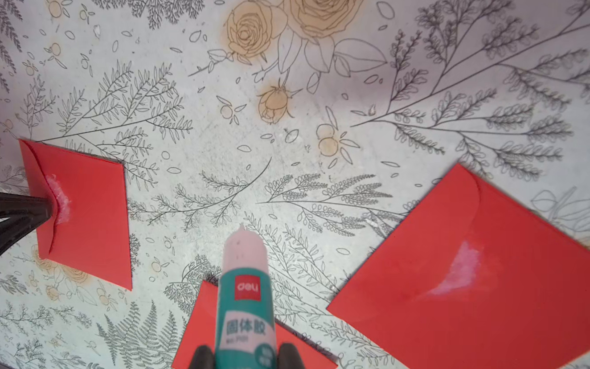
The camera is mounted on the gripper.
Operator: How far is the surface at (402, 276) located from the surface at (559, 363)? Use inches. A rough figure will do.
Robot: roughly 3 inches
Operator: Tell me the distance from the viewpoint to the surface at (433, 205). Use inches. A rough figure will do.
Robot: roughly 7 inches
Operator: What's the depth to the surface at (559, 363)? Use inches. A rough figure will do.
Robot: roughly 7 inches
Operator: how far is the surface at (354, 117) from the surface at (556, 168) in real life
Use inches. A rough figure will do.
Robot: roughly 4 inches
